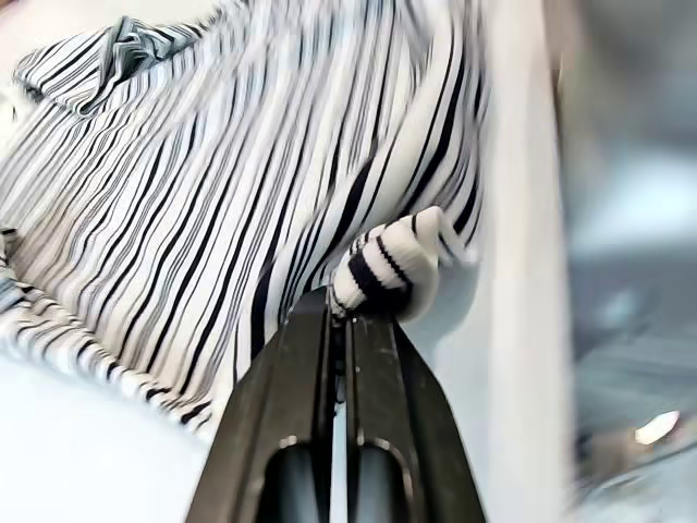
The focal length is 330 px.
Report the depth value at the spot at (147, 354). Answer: ~17.1 cm.
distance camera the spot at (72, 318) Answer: ~19.3 cm.
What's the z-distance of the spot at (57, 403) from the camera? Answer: ~17.0 cm.
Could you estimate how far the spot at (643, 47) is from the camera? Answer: ~13.2 cm.
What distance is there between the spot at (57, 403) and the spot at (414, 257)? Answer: ~20.4 cm.
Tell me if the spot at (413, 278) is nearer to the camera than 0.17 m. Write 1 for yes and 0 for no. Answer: 1
